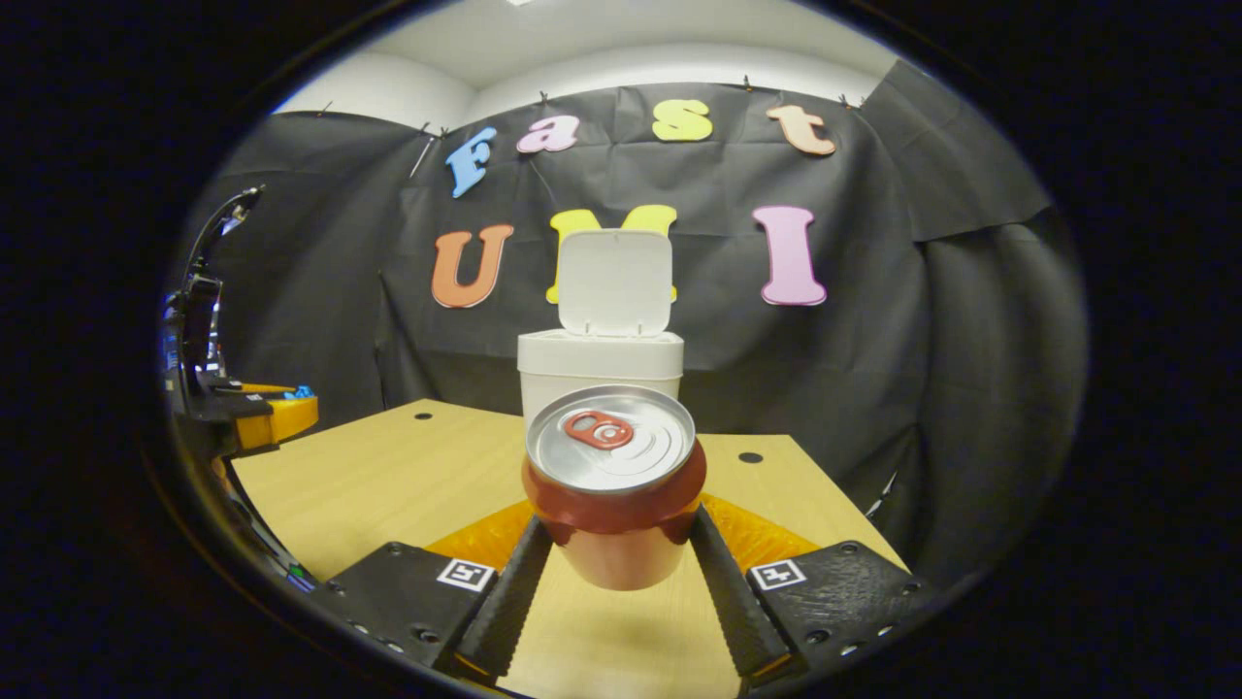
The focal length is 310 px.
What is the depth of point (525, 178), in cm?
79.9
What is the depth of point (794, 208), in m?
0.601
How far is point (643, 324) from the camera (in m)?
0.507
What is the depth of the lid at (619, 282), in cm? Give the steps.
True size: about 18.6 cm
Edge pixels: (558, 282), (670, 282)
Apparent size = 670 - 558 = 112 px
Depth = focal length * true size / apparent size = 310 * 18.6 / 112 = 51.5 cm
